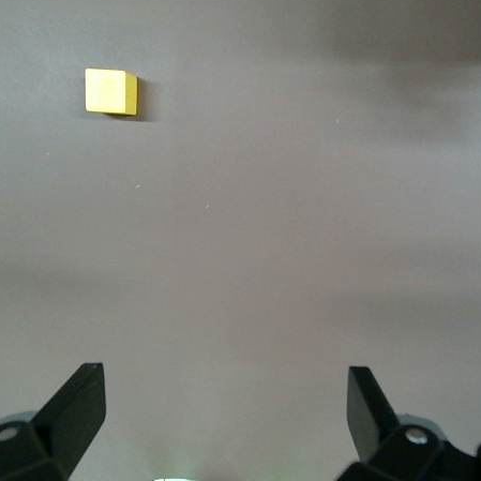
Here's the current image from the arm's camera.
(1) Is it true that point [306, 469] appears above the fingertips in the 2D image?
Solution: No.
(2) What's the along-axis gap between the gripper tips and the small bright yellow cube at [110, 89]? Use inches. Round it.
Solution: Approximately 14 inches.
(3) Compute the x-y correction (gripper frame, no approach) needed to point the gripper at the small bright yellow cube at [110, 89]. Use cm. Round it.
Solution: It's 16 centimeters left and 18 centimeters up in the gripper's frame.
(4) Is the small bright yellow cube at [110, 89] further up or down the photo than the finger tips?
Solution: In the photo, the small bright yellow cube at [110, 89] appears further up.
